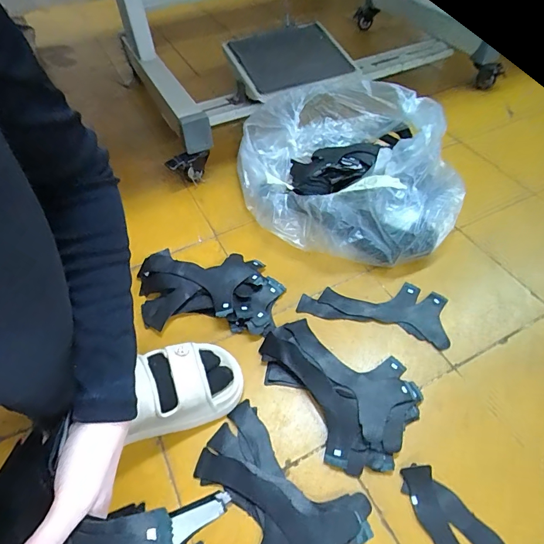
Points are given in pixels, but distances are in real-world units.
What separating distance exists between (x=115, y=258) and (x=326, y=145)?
0.521 metres

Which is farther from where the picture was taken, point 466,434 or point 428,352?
point 428,352

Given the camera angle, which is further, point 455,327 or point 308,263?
point 308,263

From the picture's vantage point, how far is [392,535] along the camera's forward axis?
421 millimetres

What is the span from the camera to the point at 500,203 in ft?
2.319

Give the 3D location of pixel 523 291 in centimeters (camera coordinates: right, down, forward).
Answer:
(40.1, 3.1, 61.1)

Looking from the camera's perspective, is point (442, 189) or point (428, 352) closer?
point (428, 352)

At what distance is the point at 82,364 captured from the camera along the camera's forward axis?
300 mm

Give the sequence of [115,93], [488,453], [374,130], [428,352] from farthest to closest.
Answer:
[115,93] > [374,130] > [428,352] > [488,453]

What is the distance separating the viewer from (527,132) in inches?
32.16

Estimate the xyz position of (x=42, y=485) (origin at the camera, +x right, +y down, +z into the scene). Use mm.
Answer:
(-168, 156, 280)

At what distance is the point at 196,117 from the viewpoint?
0.692 meters

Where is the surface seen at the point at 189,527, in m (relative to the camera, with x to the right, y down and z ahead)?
(-0.060, 0.186, 0.280)

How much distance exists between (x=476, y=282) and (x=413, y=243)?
0.127 m

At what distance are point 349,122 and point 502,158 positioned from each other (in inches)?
13.67

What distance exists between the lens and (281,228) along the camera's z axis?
25.60 inches

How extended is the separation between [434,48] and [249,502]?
0.942 meters

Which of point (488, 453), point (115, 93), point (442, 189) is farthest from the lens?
point (115, 93)

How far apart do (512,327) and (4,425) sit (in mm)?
716

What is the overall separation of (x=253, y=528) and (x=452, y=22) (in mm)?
960

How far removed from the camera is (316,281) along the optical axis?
0.628 meters

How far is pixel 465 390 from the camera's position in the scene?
20.43 inches

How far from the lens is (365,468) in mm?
458
